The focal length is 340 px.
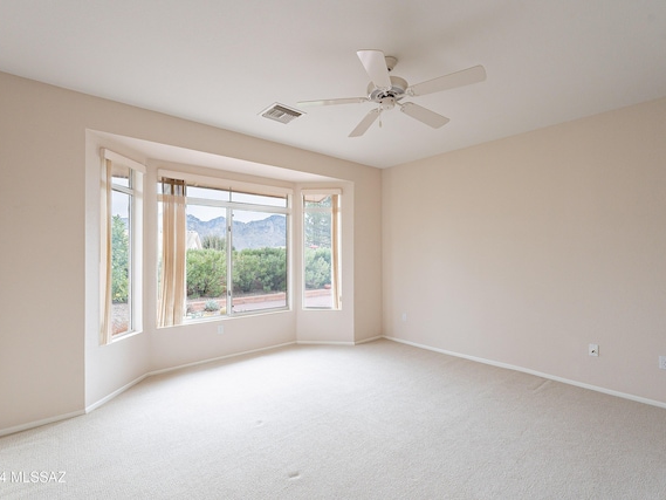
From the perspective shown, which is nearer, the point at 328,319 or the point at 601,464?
the point at 601,464

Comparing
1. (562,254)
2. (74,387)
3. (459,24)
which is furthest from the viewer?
(562,254)

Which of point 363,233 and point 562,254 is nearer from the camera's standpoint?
point 562,254

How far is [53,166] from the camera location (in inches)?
110

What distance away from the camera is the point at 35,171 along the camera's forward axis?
2.70 meters

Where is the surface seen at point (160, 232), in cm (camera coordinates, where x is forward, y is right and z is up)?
(400, -203, 21)

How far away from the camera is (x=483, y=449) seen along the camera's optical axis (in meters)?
2.33

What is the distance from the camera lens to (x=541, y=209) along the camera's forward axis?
3.73m

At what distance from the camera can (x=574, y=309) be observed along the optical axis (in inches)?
137

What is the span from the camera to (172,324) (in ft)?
13.3

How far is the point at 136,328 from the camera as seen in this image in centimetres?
377

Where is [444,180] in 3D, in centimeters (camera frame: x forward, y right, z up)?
(464, 155, 96)

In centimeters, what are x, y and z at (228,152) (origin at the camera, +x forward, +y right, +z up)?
(385, -119, 111)

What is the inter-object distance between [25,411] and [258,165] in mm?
3132

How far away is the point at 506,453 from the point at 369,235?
351cm

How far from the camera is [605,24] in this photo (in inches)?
78.8

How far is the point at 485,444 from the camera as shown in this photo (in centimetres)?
239

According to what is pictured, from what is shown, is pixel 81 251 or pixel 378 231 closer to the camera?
pixel 81 251

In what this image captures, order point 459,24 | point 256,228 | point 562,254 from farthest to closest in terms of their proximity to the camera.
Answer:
point 256,228
point 562,254
point 459,24

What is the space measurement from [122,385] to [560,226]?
15.9ft

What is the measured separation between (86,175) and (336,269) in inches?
130

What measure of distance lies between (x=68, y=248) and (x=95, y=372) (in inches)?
44.5

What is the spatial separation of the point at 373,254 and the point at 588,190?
2875 millimetres
